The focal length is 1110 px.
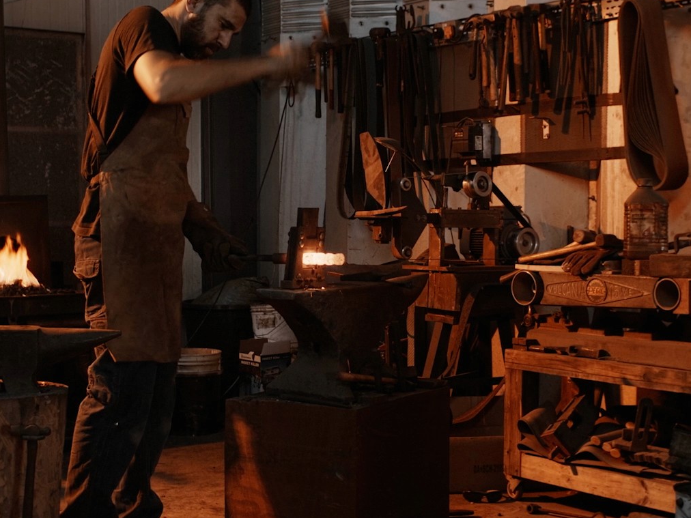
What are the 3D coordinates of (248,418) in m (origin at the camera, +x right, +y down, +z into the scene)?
(-0.30, 0.50, 3.44)

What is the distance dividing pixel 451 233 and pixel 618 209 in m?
0.91

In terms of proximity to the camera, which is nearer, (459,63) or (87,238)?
(87,238)

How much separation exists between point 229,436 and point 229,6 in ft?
4.46

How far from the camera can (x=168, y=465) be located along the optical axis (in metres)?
5.22

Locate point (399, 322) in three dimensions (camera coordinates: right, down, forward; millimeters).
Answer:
(188, 224, 3921)

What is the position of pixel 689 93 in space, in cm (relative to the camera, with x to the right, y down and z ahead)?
(154, -74, 506)

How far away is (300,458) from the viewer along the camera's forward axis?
334cm

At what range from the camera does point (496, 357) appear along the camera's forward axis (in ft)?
18.1

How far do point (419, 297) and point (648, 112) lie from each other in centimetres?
131

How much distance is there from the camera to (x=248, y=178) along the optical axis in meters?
7.43

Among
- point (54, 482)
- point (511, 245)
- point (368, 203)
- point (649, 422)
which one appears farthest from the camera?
point (368, 203)

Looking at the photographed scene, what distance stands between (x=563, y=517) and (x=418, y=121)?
8.58 feet

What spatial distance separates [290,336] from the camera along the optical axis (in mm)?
6339

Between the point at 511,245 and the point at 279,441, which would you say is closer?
the point at 279,441

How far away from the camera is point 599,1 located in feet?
17.9

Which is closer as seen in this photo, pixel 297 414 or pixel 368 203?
pixel 297 414

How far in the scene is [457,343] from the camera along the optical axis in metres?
5.13

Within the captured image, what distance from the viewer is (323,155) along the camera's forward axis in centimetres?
679

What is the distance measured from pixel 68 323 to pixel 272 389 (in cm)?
245

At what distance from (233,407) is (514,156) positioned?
111 inches

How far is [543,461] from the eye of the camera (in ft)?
14.3

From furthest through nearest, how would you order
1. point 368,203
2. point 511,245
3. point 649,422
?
point 368,203, point 511,245, point 649,422
